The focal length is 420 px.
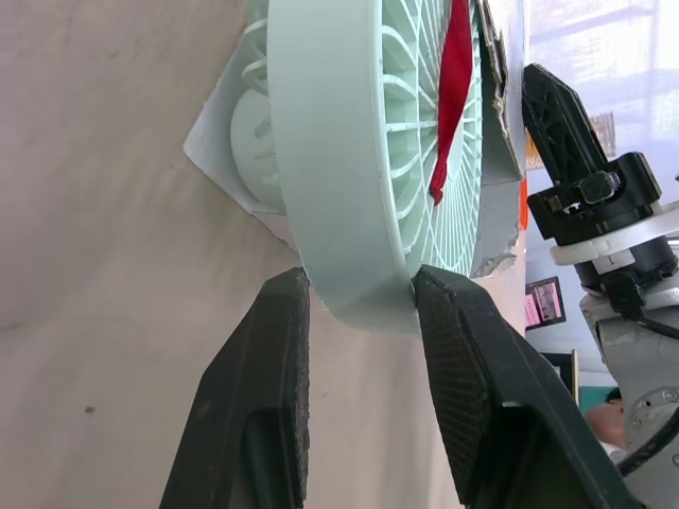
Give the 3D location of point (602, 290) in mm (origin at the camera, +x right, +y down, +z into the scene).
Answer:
(152, 19, 241)

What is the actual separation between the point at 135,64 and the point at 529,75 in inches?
8.72

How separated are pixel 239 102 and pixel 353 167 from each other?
92 mm

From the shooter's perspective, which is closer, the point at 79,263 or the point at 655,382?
the point at 79,263

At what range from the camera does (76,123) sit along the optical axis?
10.8 cm

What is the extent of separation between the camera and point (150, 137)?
12.6 cm

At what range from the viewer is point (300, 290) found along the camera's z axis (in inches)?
2.99

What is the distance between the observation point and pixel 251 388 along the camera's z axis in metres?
0.061

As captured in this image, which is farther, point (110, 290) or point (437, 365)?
point (110, 290)

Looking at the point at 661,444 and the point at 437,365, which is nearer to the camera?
the point at 437,365

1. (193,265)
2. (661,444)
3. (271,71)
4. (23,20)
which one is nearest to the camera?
(271,71)

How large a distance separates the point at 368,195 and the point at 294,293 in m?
0.022

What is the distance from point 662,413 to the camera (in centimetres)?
21.9

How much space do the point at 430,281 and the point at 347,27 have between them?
0.047 metres

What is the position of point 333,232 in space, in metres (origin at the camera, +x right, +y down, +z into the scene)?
(-0.001, -0.005, 0.080)

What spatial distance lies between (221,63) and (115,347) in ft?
0.330

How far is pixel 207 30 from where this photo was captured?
142 mm

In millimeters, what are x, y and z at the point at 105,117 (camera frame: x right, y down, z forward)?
(-64, -38, 114)

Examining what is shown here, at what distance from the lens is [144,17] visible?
0.402 feet

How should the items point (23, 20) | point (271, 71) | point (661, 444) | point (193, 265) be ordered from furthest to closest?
point (661, 444)
point (193, 265)
point (23, 20)
point (271, 71)

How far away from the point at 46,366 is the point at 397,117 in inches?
4.20

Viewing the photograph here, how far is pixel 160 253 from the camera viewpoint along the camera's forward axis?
0.131m

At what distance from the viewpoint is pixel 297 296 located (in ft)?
0.240
